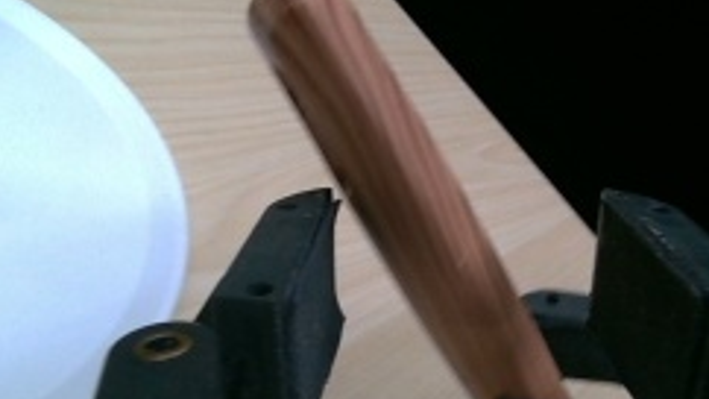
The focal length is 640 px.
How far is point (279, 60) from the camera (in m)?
0.10
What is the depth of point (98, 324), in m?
0.18
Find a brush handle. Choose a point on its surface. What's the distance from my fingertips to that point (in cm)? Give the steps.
Where the fingertips would meet: at (481, 255), depth ≈ 11.2 cm
Brush handle: at (335, 74), depth ≈ 10.0 cm
Forward = object depth - fingertip depth = 10.0 - 11.2 = -1.2 cm
Right of the fingertips ≈ -2.4 cm
Down from the fingertips ≈ -2.8 cm
Straight-line distance = sqrt(forward^2 + right^2 + down^2) = sqrt((-1.2)^2 + (-2.4)^2 + (-2.8)^2) = 3.9 cm
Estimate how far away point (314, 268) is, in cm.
9.0
